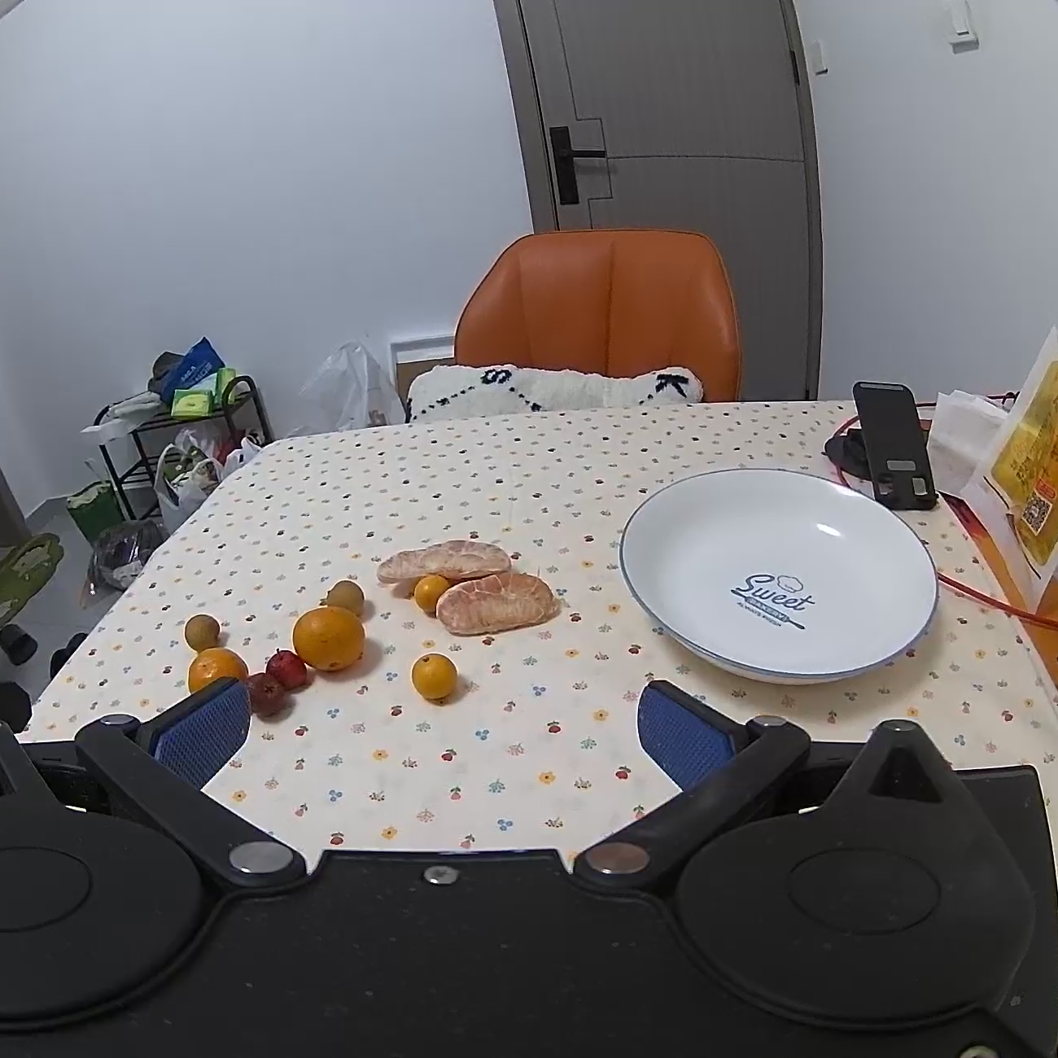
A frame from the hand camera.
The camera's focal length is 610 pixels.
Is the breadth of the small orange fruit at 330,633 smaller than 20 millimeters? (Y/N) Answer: N.
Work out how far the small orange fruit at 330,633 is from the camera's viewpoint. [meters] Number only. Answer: 0.353
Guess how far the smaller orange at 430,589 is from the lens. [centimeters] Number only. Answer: 39.6
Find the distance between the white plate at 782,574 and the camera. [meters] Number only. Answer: 0.358
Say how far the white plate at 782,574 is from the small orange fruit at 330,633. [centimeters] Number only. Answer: 29.3
